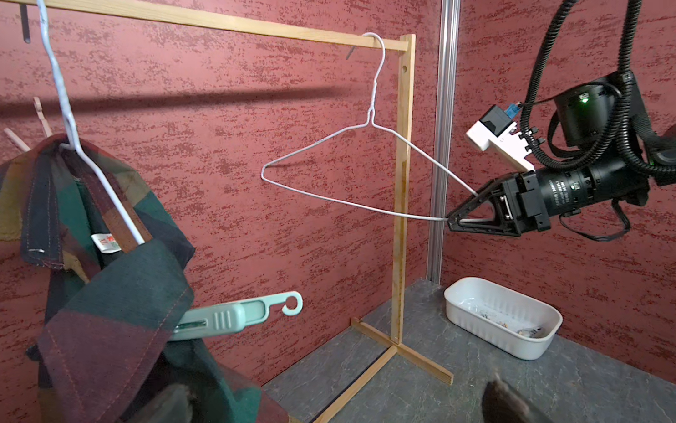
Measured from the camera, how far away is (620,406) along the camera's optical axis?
0.56 m

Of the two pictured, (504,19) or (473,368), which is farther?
(504,19)

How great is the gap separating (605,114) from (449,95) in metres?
0.57

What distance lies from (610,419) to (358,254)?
553 millimetres

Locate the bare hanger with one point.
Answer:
[376,86]

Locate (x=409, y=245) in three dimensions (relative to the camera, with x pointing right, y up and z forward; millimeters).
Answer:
(216, -99, 928)

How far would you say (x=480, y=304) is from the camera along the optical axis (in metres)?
0.86

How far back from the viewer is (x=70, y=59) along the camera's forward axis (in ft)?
1.18

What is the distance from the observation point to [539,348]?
0.66 metres

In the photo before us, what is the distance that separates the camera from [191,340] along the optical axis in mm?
164

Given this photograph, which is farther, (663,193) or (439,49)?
(439,49)

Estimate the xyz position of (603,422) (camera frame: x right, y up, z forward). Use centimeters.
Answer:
(47.4, -35.3, 53.7)

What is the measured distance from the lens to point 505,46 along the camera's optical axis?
0.75 m

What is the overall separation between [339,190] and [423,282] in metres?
0.48

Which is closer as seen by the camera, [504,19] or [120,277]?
[120,277]

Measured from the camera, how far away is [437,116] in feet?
2.91

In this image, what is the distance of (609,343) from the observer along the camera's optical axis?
0.71 metres

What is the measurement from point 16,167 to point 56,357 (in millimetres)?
175
